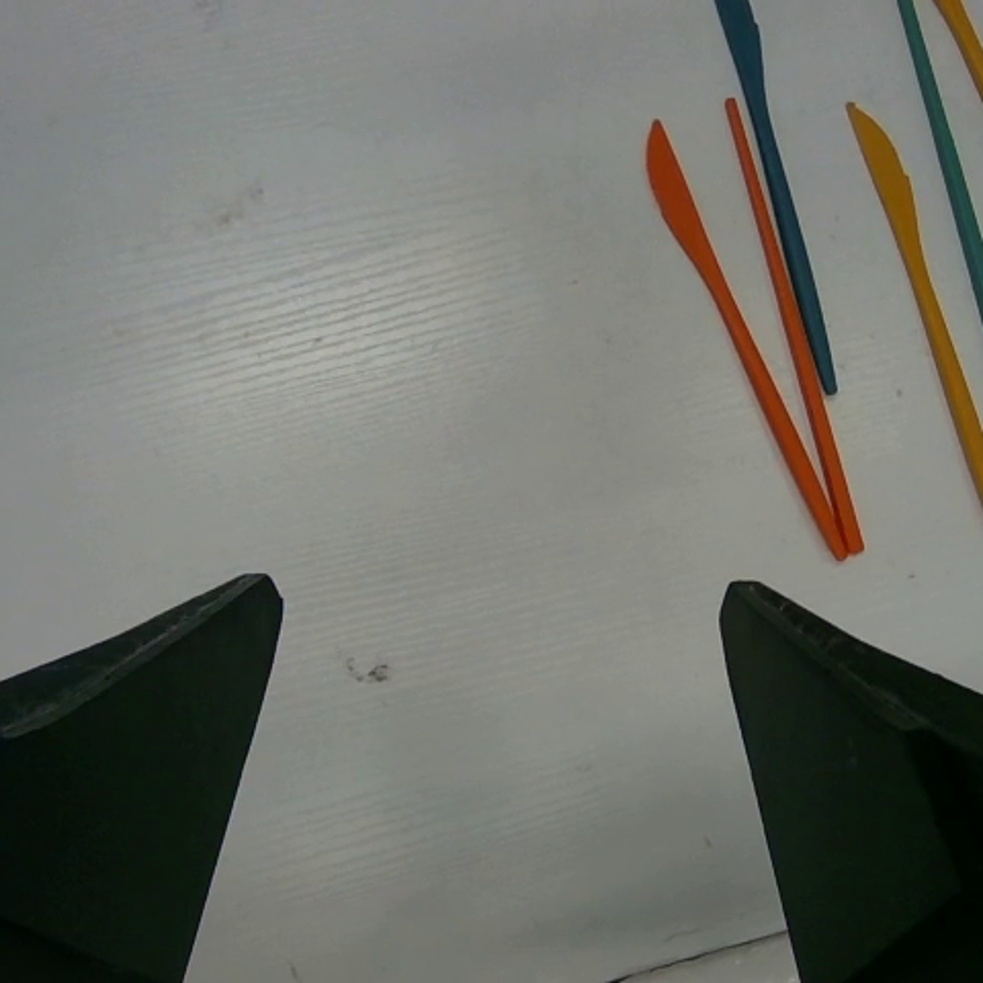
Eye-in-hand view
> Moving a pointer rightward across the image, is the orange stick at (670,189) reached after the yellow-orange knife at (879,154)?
no
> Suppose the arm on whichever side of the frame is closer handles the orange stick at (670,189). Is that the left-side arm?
no
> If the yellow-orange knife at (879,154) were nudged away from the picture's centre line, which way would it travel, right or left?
right
